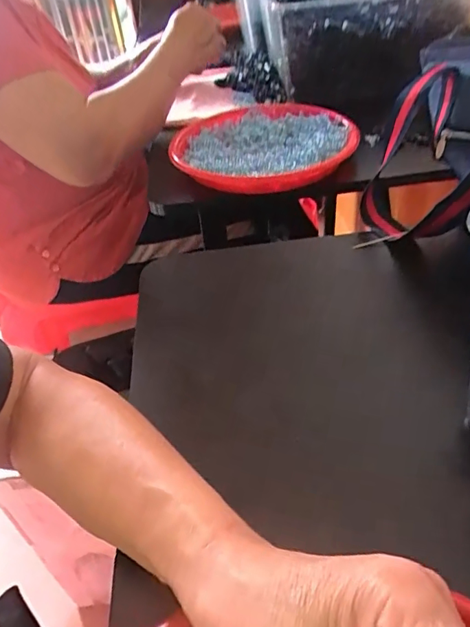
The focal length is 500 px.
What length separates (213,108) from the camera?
838mm

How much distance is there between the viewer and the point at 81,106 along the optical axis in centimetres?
64.8

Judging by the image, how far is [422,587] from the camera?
0.494 ft

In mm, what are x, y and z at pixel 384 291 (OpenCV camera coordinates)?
(135, -20, 449)

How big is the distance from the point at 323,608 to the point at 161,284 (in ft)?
1.084

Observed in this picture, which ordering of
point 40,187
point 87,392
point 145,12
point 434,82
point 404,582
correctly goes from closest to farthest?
point 404,582, point 87,392, point 434,82, point 40,187, point 145,12

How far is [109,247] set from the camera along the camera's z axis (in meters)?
0.870

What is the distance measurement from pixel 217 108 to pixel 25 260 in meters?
0.407

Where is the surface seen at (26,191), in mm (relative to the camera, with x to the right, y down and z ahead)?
(-299, -175, 714)

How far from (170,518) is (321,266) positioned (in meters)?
0.293

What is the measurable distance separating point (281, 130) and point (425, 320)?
17.00 inches

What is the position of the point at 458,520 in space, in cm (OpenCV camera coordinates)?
(15.0, 13.9, 33.4)

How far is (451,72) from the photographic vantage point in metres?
0.444

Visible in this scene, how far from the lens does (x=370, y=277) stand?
0.456 meters

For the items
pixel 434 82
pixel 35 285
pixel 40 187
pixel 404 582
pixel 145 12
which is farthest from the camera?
pixel 145 12

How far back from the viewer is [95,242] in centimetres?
86.4

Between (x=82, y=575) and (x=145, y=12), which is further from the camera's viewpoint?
(x=145, y=12)

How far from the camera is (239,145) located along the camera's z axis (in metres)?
0.683

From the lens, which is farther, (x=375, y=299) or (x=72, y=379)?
(x=375, y=299)

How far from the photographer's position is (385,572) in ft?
0.508

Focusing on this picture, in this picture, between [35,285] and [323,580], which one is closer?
[323,580]

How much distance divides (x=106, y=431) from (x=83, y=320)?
0.976 m

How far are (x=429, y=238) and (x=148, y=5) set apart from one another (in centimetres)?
189.3
